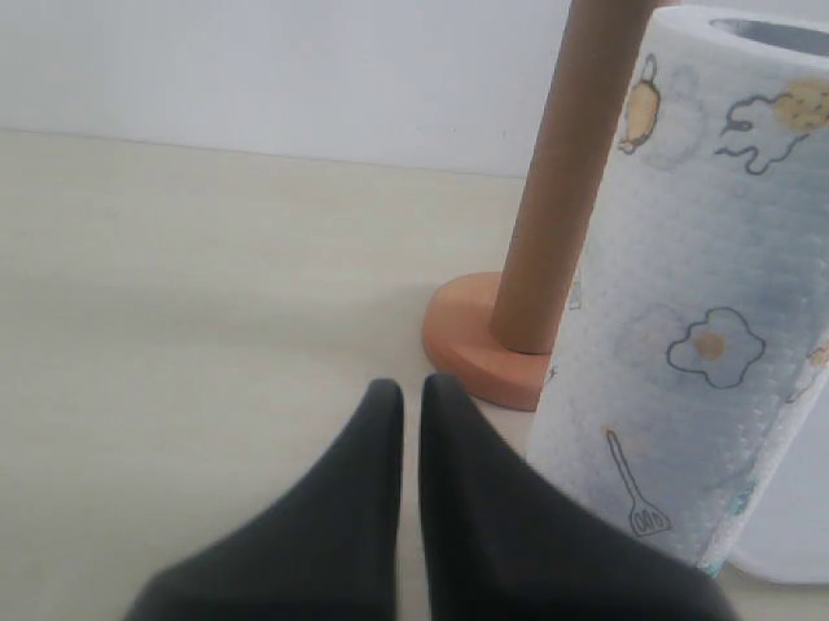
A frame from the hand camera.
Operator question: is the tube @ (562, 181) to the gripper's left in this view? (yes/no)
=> No
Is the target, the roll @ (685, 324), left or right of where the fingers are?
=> right
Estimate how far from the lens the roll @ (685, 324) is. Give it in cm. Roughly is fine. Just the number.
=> 17
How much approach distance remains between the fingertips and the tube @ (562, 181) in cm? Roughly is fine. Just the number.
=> 25
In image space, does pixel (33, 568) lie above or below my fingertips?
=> Below
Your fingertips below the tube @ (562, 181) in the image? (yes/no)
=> Yes
